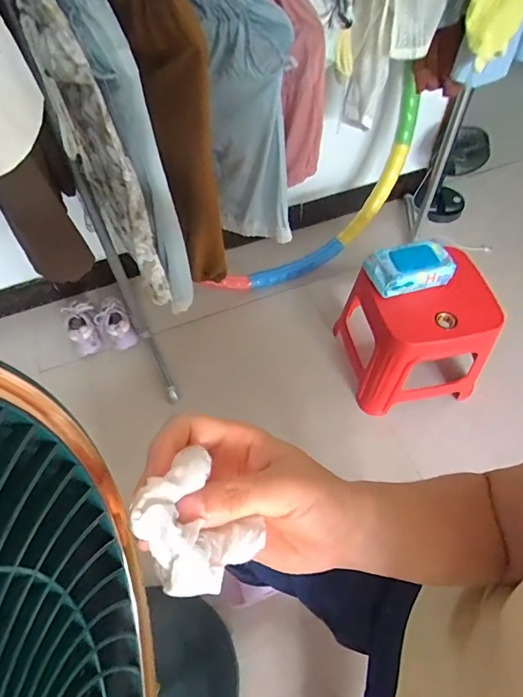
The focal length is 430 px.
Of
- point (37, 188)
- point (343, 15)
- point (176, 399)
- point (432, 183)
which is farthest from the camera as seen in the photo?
point (432, 183)

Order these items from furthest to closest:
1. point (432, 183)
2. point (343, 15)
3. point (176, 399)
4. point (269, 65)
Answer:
point (432, 183)
point (176, 399)
point (343, 15)
point (269, 65)

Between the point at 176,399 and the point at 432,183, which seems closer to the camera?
the point at 176,399

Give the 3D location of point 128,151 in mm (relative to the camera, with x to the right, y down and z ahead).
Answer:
(-189, -280, 612)

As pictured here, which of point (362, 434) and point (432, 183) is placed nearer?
point (362, 434)

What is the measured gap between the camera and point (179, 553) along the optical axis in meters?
0.181

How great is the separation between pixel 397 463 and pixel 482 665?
880mm

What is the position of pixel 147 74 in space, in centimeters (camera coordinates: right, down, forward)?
(-16.1, -38.8, 61.0)

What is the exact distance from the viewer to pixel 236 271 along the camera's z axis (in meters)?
1.447

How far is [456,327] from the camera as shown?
2.921 ft

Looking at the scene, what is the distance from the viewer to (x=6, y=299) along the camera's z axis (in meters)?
1.211

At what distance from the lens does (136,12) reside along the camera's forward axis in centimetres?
54.5

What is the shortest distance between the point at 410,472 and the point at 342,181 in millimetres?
905

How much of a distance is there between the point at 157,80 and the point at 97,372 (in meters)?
0.814

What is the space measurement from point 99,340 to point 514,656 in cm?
111.5

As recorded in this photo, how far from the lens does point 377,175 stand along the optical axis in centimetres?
137.8

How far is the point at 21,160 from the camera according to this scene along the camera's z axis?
48.8 centimetres

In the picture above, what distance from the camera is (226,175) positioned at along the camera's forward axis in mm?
827

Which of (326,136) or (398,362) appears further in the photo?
(326,136)

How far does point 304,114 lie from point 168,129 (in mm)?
220

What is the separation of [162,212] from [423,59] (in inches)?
23.89

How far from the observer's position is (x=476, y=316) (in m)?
0.896

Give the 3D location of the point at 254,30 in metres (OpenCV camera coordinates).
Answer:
(-0.010, -0.432, 0.586)
